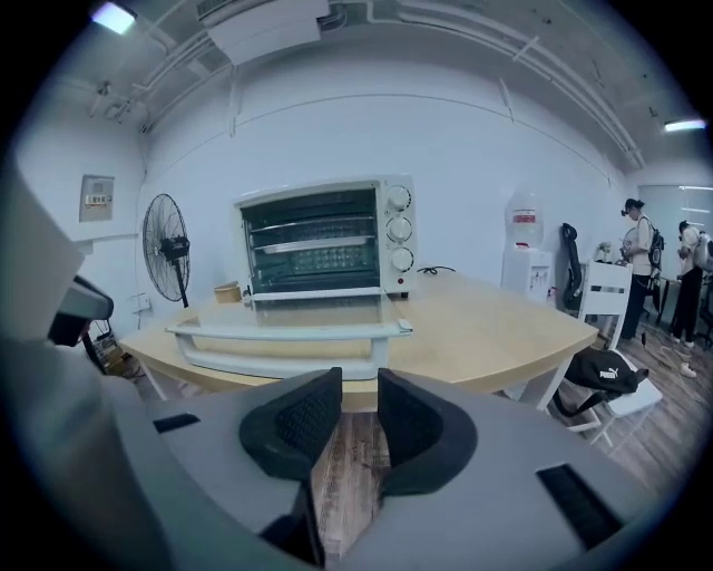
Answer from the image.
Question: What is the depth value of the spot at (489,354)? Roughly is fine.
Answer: around 17 cm

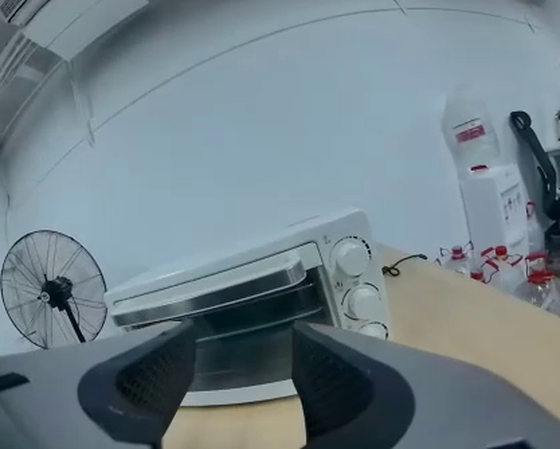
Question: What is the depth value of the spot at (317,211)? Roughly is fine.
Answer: around 115 cm

